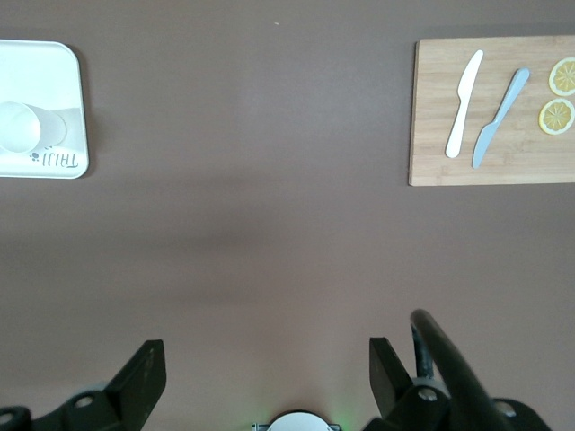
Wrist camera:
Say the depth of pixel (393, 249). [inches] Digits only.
25.6
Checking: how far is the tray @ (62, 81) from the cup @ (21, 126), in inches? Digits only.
3.9
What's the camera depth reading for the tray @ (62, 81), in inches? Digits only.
22.6
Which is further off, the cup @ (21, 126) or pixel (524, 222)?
pixel (524, 222)
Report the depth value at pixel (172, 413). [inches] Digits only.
28.8
